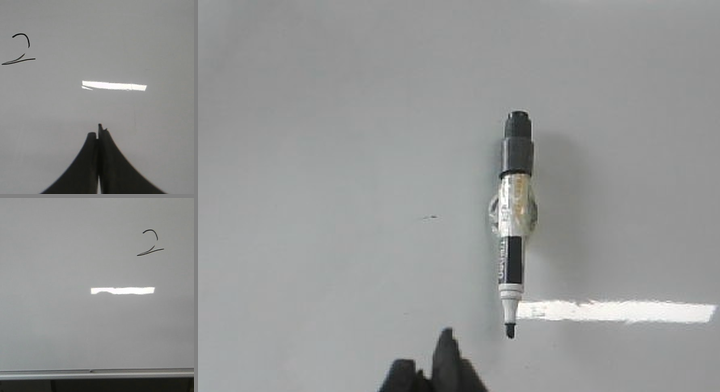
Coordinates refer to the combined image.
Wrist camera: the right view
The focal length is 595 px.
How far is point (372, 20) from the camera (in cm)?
40.1
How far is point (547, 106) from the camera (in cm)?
38.4
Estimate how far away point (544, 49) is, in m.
0.390
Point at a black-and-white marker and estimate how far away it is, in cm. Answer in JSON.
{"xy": [514, 219], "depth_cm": 34.5}
